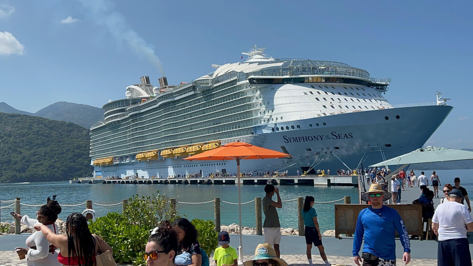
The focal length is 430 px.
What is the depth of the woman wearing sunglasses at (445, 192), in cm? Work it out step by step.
Endpoints: (449, 183), (442, 203)
True span ≈ 32.6 cm
Span in pixels = √((449 − 442)² + (203 − 183)²) = 21 px
Distance from the camera = focal length × true span ÷ span in pixels = 430 × 32.6 ÷ 21 = 667.5 cm
